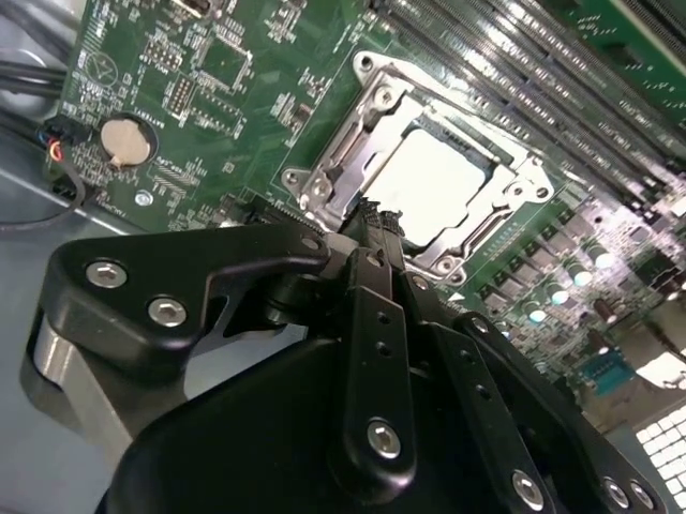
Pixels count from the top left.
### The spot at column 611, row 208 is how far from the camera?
19 cm or so.

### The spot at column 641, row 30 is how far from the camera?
12 cm or so.

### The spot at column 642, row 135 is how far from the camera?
17 cm or so.

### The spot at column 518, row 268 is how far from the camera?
20 cm or so.

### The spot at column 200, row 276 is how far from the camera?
8 cm or so.

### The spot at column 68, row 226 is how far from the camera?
18 cm or so.

